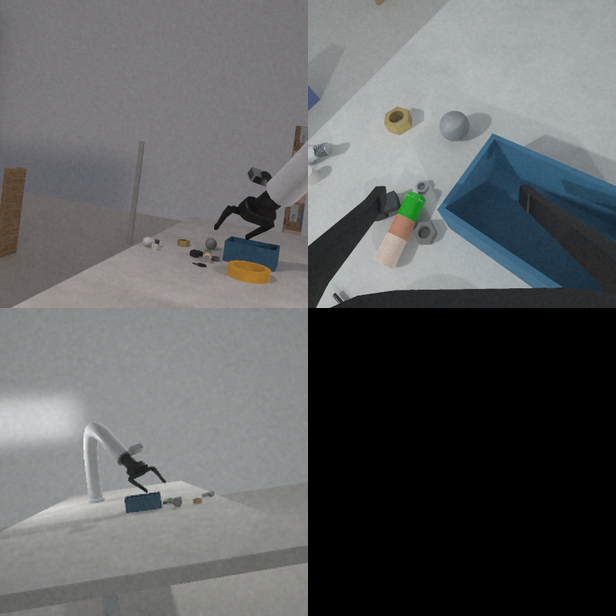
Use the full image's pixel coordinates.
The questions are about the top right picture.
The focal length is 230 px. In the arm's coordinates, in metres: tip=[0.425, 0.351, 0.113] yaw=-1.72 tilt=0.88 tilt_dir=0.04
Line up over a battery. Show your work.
Battery: pixel (400, 230)
Where the gripper would land if lowered straight down: (466, 223)
Offset right in the image ≈ -0.060 m
Offset up in the image ≈ -0.007 m
Image right, in the arm's axes = (cos(yaw), sin(yaw)) = (cos(-1.72), sin(-1.72)) = (-0.149, -0.989)
Image up, in the arm's axes = (-sin(yaw), cos(yaw)) = (0.989, -0.149)
Move = offset right × image right + offset up × image up = -0.060 × (-0.149, -0.989) + (-0.007) × (0.989, -0.149) = (0.002, 0.060) m
New position = tip + move = (0.425, 0.351) + (0.002, 0.060) = (0.427, 0.411) m
Length of the move = √(0.002² + 0.060²) = 0.060 m
Lined up before moving (within 0.02 m)? 0.060 ≥ 0.02, so no
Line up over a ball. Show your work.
Ball: pixel (454, 126)
Where the gripper would land if lowered straight down: (466, 223)
Offset right in the image ≈ -0.002 m
Offset up in the image ≈ 0.099 m
Image right, in the arm's axes = (cos(yaw), sin(yaw)) = (cos(-1.72), sin(-1.72)) = (-0.149, -0.989)
Image up, in the arm's axes = (-sin(yaw), cos(yaw)) = (0.989, -0.149)
Move = offset right × image right + offset up × image up = -0.002 × (-0.149, -0.989) + 0.099 × (0.989, -0.149) = (0.098, -0.013) m
New position = tip + move = (0.425, 0.351) + (0.098, -0.013) = (0.523, 0.338) m
Length of the move = √(0.098² + (-0.013)²) = 0.099 m
Lined up before moving (within 0.02 m)? 0.099 ≥ 0.02, so no
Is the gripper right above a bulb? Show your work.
Bulb: pixel (310, 153)
Where the gripper would land if lowered straight down: (466, 223)
Offset right in the image ≈ -0.190 m
Offset up in the image ≈ 0.097 m
Image right, in the arm's axes = (cos(yaw), sin(yaw)) = (cos(-1.72), sin(-1.72)) = (-0.149, -0.989)
Image up, in the arm's axes = (-sin(yaw), cos(yaw)) = (0.989, -0.149)
Move = offset right × image right + offset up × image up = -0.190 × (-0.149, -0.989) + 0.097 × (0.989, -0.149) = (0.124, 0.173) m
New position = tip + move = (0.425, 0.351) + (0.124, 0.173) = (0.549, 0.524) m
Length of the move = √(0.124² + 0.173²) = 0.213 m
Lined up (within 0.02 m)? 0.213 ≥ 0.02, so no
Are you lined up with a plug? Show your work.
Plug: pixel (390, 206)
Where the gripper would land if lowered straight down: (466, 223)
Offset right in the image ≈ -0.074 m
Offset up in the image ≈ 0.019 m
Image right, in the arm's axes = (cos(yaw), sin(yaw)) = (cos(-1.72), sin(-1.72)) = (-0.149, -0.989)
Image up, in the arm's axes = (-sin(yaw), cos(yaw)) = (0.989, -0.149)
Move = offset right × image right + offset up × image up = -0.074 × (-0.149, -0.989) + 0.019 × (0.989, -0.149) = (0.030, 0.070) m
New position = tip + move = (0.425, 0.351) + (0.030, 0.070) = (0.455, 0.421) m
Length of the move = √(0.030² + 0.070²) = 0.076 m
Lined up (within 0.02 m)? 0.076 ≥ 0.02, so no
